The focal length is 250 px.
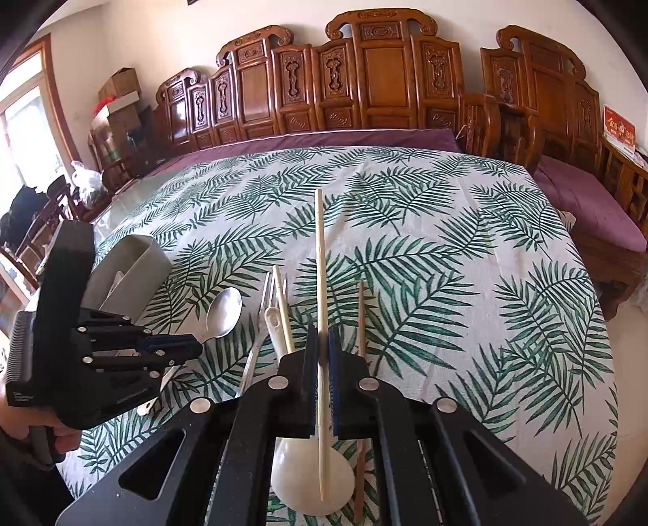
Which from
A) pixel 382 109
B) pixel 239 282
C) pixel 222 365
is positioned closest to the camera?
pixel 222 365

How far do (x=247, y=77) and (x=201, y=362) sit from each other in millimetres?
1461

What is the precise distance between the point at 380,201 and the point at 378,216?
0.120 feet

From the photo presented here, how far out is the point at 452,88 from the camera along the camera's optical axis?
73.9 centimetres

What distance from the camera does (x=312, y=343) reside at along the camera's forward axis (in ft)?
0.353

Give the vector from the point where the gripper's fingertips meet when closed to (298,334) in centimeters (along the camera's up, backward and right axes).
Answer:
(-1.6, -8.1, -2.2)

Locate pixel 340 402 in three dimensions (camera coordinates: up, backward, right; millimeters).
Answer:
(-42, -73, 6)

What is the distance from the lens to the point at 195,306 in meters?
0.253

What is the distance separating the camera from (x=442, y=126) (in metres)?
0.864

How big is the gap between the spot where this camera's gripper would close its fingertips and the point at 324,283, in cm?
3.4

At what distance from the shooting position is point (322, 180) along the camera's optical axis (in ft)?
1.335

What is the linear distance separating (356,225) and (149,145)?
2.013 meters

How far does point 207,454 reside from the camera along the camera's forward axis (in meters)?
0.052

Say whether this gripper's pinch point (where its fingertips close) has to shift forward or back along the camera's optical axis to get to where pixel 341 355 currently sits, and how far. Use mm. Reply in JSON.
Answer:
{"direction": "back", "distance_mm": 31}

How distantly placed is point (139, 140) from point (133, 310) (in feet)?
5.996

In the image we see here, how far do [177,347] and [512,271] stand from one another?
0.333m

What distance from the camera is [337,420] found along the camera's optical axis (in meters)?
0.068

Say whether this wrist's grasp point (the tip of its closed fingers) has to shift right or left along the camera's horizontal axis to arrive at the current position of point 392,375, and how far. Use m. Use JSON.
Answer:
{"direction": "right", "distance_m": 0.051}

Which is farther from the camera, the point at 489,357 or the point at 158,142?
the point at 158,142

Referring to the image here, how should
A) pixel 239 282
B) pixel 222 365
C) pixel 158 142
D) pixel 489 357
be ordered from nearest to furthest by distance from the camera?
pixel 489 357 → pixel 222 365 → pixel 239 282 → pixel 158 142

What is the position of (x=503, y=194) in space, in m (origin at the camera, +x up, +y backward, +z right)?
(0.128, -0.312, 0.294)

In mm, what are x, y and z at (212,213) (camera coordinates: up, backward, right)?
(106, -400, -194)

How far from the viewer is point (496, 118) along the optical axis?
38.5 centimetres

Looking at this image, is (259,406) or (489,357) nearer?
(259,406)

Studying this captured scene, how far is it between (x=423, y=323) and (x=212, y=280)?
232mm

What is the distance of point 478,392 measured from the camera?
144 millimetres

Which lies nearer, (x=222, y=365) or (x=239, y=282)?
(x=222, y=365)
